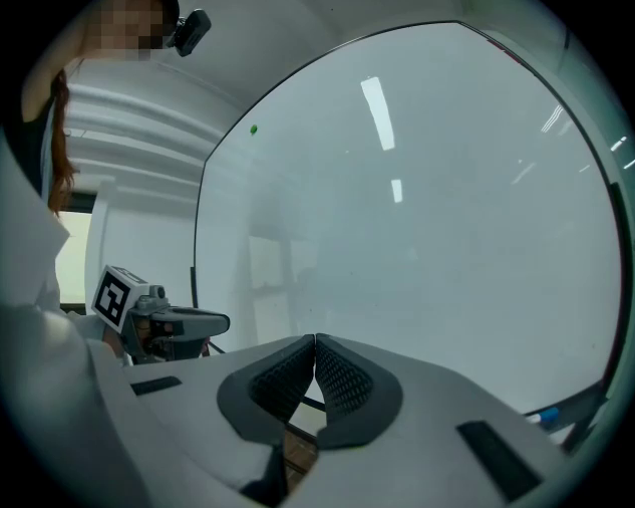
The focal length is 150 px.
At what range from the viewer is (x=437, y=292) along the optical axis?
142mm

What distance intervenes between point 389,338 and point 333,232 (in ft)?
0.529

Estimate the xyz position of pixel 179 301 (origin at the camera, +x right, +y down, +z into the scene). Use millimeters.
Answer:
(-1037, 350, 875)

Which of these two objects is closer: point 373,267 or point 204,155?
point 373,267

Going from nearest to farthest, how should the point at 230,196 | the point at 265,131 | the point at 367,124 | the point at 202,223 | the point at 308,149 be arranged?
the point at 367,124, the point at 308,149, the point at 265,131, the point at 230,196, the point at 202,223

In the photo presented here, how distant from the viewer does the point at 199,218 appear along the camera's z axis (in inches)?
22.88

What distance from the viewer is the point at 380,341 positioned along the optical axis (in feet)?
0.558

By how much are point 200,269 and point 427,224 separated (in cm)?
71.8

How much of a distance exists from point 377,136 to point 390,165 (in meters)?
0.058

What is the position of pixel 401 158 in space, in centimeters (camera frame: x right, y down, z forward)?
(11.2, -12.8, 17.1)

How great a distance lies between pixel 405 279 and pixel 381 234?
62mm

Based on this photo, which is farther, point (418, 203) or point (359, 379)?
point (418, 203)

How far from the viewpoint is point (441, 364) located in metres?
0.124

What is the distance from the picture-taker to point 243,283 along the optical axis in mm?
336

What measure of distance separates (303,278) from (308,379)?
0.160 m

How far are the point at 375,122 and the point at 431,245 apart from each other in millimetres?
203

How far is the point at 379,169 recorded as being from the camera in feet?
0.614

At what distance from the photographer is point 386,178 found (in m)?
0.182

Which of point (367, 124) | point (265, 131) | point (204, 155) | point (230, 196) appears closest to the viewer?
point (367, 124)

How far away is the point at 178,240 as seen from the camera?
0.946 meters

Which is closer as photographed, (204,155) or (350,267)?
(350,267)

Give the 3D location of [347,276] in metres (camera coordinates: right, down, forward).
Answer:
(0.041, 0.031, 0.203)

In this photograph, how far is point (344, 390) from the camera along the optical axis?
67 mm
